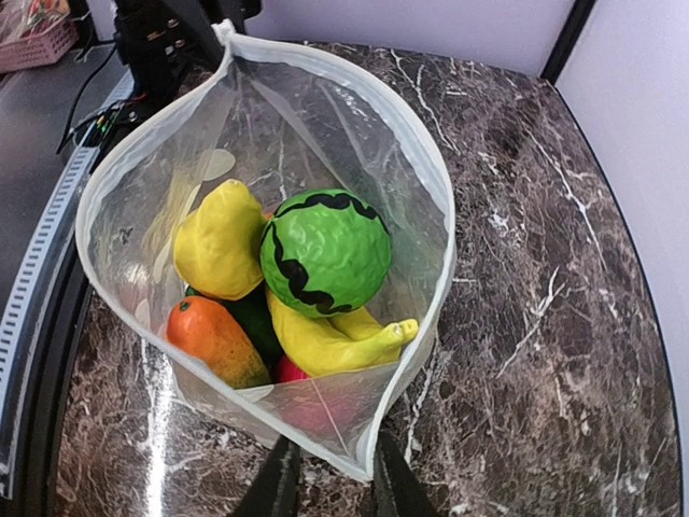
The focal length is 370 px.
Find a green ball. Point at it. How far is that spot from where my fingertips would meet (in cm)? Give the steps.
Where the fingertips would meet: pixel (335, 446), depth: about 9.4 cm
Green ball: pixel (326, 250), depth: about 18.7 cm
Ahead = object depth - fingertip depth = 18.7 - 9.4 = 9.3 cm
Right of the fingertips: about -0.4 cm
Down from the fingertips: about -5.7 cm
Total distance = sqrt(ahead^2 + right^2 + down^2) = sqrt(9.3^2 + (-0.4)^2 + (-5.7)^2) = 10.9 cm
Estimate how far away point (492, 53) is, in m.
0.651
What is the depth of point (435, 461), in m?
0.286
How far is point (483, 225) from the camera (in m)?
0.416
